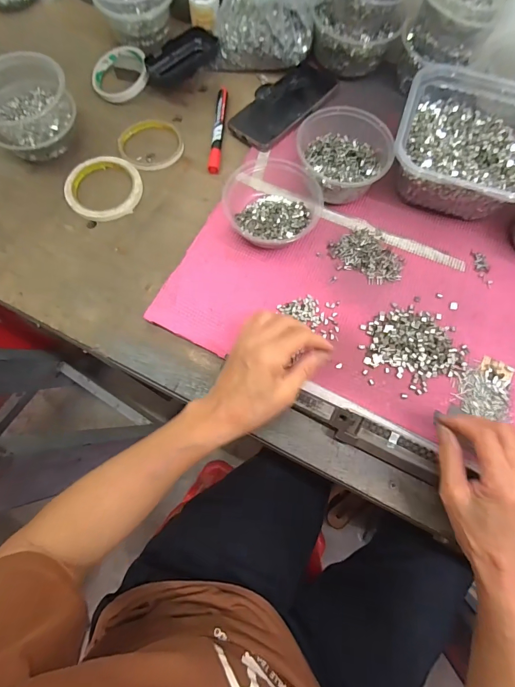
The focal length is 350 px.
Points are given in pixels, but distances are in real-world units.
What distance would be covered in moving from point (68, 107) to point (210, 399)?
431 millimetres

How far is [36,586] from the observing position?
0.813ft

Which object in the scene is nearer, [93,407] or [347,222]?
[347,222]

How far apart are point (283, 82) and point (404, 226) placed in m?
0.300

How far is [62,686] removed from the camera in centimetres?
19.5

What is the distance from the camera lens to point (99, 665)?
0.218 metres

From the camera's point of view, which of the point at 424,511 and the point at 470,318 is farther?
the point at 470,318

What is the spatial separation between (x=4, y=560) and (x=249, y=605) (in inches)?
10.47

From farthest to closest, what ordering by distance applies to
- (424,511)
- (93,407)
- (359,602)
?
(93,407) > (359,602) > (424,511)

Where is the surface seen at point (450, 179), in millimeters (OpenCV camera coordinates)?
(216, -184, 394)

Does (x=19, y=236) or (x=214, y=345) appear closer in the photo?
(x=214, y=345)

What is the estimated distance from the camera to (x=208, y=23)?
523mm

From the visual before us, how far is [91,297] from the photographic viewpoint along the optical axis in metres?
0.426

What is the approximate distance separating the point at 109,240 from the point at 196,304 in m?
0.148

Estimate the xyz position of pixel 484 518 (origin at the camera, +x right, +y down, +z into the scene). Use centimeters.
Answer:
(18.1, 13.9, 28.1)

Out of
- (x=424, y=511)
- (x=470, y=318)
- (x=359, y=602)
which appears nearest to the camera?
(x=424, y=511)

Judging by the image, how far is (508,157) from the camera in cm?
43.3

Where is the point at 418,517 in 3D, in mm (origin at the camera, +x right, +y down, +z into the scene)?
(163, 176, 357)

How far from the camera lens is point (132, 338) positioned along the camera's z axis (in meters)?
0.411

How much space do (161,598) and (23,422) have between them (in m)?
0.835

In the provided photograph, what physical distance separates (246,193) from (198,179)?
0.245 ft

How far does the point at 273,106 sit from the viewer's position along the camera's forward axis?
625 millimetres

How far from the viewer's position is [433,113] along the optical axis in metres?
0.440
